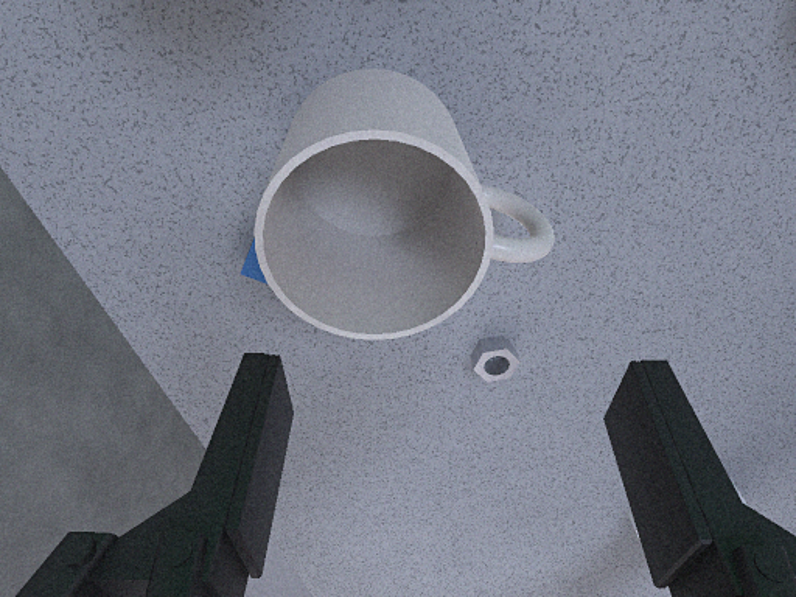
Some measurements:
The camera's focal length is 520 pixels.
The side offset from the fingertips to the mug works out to 0.024 m to the left.
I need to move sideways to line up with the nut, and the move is 0.048 m to the right.
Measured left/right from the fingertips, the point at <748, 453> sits 0.264 m to the right.
